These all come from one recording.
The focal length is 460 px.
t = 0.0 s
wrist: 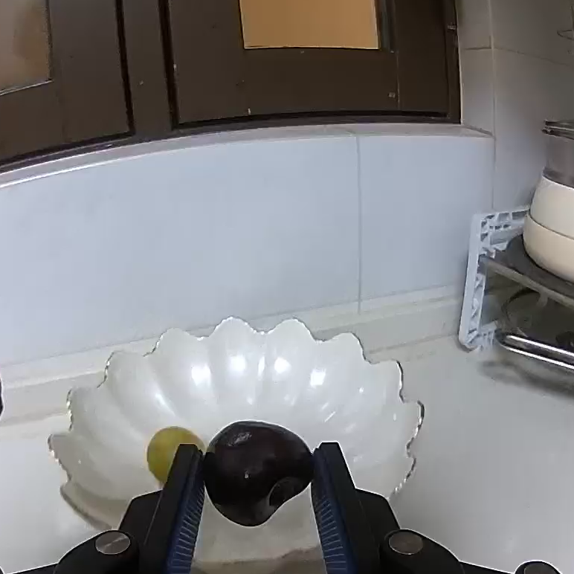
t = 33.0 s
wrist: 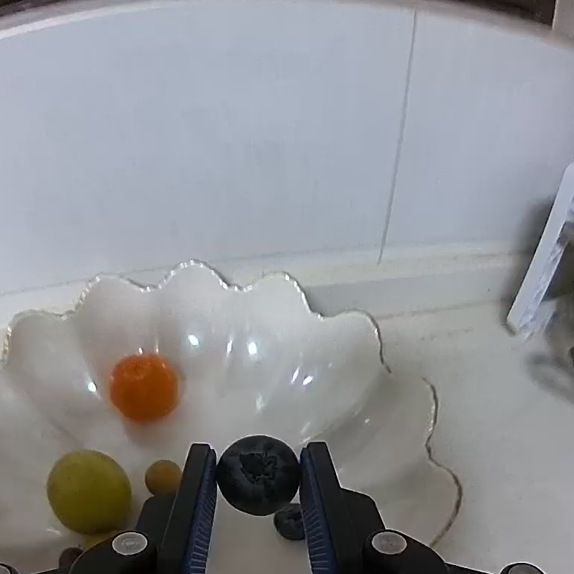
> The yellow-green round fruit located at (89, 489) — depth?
approximately 21.9 cm
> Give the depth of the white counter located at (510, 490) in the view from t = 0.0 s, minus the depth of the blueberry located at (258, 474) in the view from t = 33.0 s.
20.5 cm
